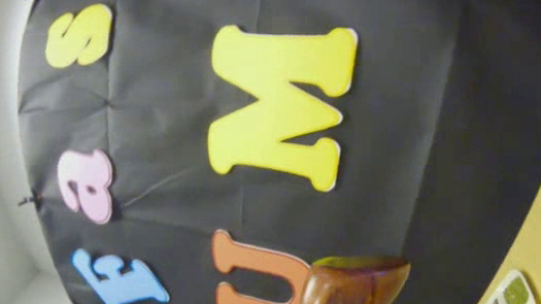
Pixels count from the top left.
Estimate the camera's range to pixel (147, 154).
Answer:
0.818 m
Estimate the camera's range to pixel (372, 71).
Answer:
0.613 m
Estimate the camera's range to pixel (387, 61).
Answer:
0.597 m
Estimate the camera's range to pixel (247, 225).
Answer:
0.778 m
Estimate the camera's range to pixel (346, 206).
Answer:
0.693 m
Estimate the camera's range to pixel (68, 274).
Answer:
1.013 m
